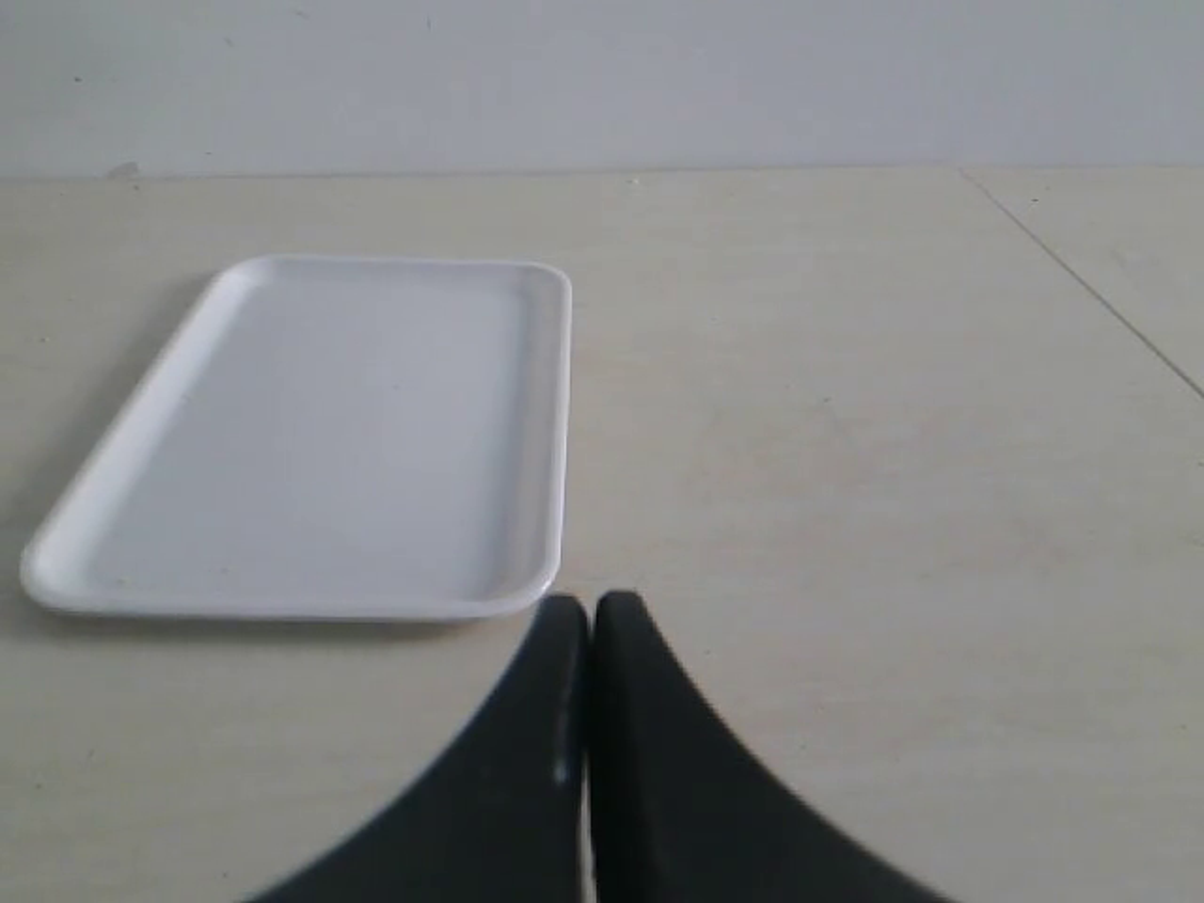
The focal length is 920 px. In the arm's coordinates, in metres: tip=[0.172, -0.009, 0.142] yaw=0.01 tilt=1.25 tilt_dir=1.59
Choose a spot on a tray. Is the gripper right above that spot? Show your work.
Tray: pixel (335, 446)
Where the gripper would land: below the picture
Offset right in the picture ≈ -0.114 m
Offset up in the picture ≈ 0.236 m
Picture right, in the arm's axes = (cos(yaw), sin(yaw)) = (cos(0.01), sin(0.01)) = (1.000, 0.010)
Picture up, in the arm's axes = (-sin(yaw), cos(yaw)) = (-0.010, 1.000)
Move = offset right × picture right + offset up × picture up = -0.114 × (1.000, 0.010) + 0.236 × (-0.010, 1.000) = (-0.116, 0.235) m
Goal = tip + move = (0.172, -0.009) + (-0.116, 0.235) = (0.056, 0.226) m
Distance to move = √((-0.116)² + 0.235²) = 0.262 m
Lined up (within 0.02 m)? 0.262 ≥ 0.02, so no
